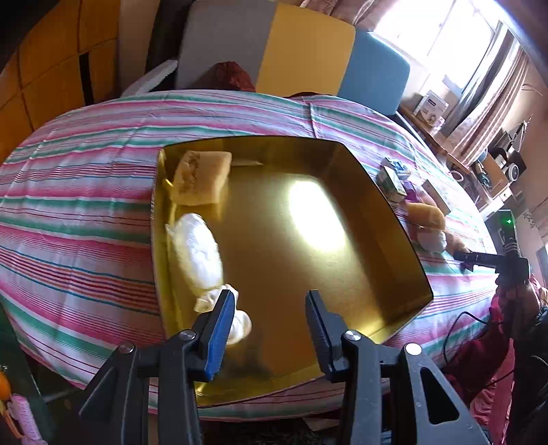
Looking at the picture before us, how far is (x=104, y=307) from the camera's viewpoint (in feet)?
0.52

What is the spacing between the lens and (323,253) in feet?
0.82

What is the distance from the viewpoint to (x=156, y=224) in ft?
0.57

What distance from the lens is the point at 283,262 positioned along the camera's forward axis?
0.23 m

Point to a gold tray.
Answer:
[376,219]

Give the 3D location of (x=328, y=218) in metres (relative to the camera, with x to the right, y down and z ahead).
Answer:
(0.081, -0.028, 0.280)

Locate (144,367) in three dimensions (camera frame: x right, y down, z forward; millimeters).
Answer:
(-51, 53, 63)

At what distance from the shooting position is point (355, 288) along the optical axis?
234 millimetres

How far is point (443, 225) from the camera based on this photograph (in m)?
0.30

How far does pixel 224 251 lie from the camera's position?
0.22 m

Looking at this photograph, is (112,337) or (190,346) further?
(112,337)

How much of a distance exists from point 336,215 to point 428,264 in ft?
0.68

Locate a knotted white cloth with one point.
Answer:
[236, 322]

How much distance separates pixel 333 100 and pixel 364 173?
0.38 m

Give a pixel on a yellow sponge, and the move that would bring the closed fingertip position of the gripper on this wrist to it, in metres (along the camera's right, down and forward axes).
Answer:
(200,178), offset (-0.075, -0.102, 0.088)

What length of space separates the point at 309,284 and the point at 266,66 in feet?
3.02

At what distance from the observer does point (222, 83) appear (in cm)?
66.3

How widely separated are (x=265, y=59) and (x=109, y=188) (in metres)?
0.85

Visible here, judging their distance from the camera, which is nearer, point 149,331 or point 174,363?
point 174,363

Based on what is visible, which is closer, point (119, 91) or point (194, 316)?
point (194, 316)
